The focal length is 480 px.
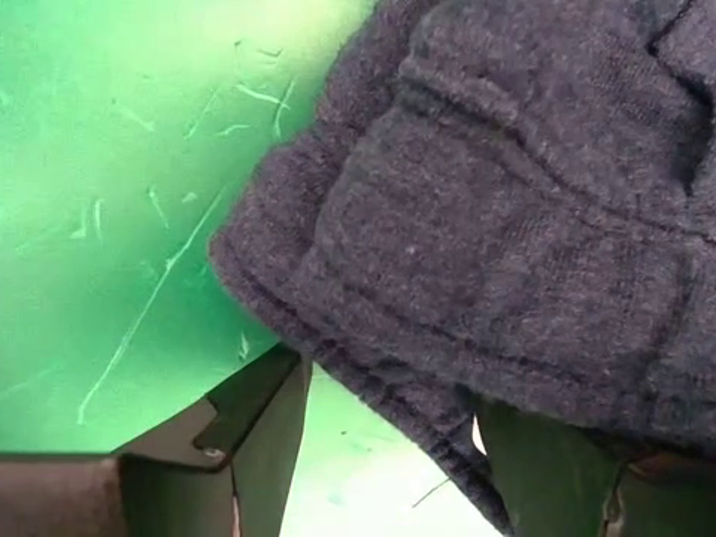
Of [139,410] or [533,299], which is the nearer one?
[533,299]

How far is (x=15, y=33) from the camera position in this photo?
0.081m

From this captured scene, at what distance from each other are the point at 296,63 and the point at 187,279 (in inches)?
1.90

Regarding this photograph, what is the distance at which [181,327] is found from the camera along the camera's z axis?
10.2cm

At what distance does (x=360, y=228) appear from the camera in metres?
0.083

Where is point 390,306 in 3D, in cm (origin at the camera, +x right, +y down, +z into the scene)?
(0.5, 0.7, 8.3)

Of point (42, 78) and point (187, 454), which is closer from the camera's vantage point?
point (187, 454)

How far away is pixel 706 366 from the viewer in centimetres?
7.1

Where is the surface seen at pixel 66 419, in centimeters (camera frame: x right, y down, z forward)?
(-6.5, 3.4, 10.3)

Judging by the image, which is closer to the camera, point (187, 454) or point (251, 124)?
point (187, 454)

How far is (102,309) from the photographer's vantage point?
98 millimetres

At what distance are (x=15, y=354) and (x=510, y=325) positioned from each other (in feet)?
0.325

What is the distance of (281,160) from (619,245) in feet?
0.194

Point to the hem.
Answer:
(369, 390)

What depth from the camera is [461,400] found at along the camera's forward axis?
0.319 feet

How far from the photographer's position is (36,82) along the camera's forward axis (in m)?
0.084

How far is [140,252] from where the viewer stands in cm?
9.6

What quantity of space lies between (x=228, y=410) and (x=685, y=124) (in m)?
0.085
